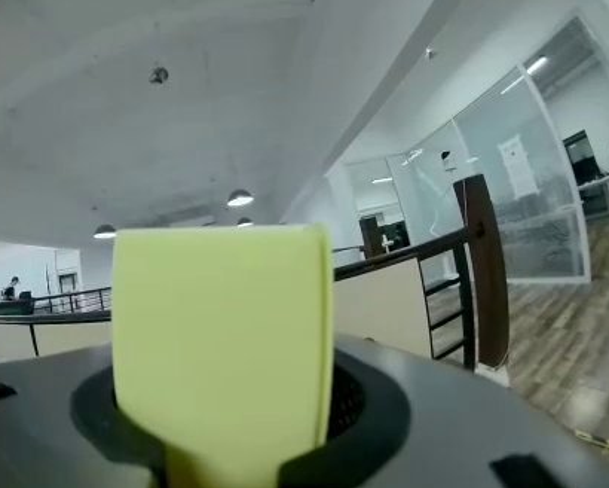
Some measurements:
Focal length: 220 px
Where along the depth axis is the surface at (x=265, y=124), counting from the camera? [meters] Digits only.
3.77
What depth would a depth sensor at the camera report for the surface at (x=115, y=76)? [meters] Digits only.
1.55
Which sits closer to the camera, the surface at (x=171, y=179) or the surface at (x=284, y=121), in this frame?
surface at (x=284, y=121)
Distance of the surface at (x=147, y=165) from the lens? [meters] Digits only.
3.66
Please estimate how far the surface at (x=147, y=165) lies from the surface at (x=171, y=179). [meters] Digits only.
0.94
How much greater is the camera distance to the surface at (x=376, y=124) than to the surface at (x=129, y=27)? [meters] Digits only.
2.71
